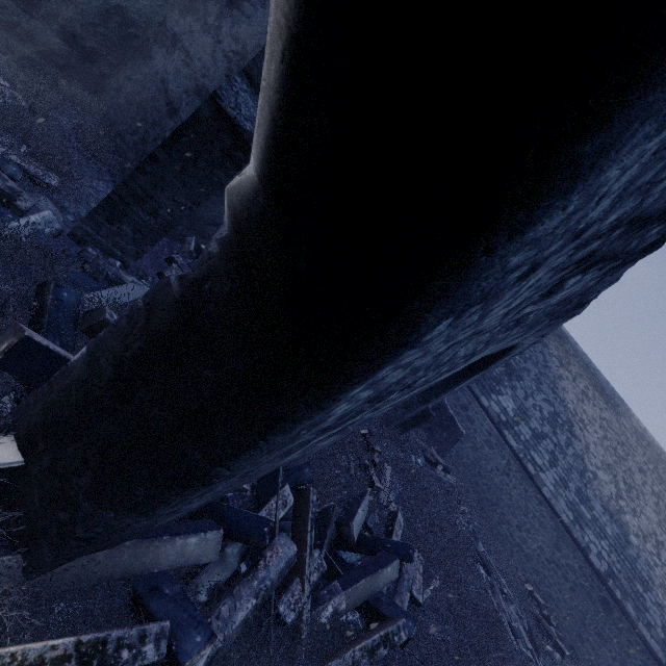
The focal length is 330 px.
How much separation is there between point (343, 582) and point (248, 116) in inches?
186

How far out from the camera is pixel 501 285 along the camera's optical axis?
980mm

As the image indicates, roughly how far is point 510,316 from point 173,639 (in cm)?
262

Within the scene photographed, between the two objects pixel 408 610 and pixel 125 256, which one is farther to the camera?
pixel 408 610

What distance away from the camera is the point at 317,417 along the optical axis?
1.38 metres

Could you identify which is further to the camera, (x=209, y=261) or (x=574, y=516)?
(x=574, y=516)

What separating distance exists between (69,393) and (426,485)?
8.93m

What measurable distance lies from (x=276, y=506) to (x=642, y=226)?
3.21m

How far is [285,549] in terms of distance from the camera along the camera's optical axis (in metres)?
2.81

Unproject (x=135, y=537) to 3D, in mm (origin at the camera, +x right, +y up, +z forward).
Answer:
(-1116, -1157, 1884)

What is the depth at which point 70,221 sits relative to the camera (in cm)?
368

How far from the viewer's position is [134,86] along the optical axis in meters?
4.98

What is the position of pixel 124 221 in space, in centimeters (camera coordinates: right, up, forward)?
(-216, 116, 345)

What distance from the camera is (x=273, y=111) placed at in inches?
39.4

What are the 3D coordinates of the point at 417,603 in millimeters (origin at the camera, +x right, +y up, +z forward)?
(1163, -3703, 4566)

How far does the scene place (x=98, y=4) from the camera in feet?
14.5

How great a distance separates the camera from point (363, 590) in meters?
3.48

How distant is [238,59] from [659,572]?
69.9 feet

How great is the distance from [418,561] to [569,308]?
434cm

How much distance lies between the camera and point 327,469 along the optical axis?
4512 millimetres

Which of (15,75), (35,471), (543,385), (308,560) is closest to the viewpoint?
(35,471)

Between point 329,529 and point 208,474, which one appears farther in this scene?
point 329,529

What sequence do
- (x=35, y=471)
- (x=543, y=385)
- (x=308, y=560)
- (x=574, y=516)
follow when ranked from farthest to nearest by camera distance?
1. (x=543, y=385)
2. (x=574, y=516)
3. (x=308, y=560)
4. (x=35, y=471)
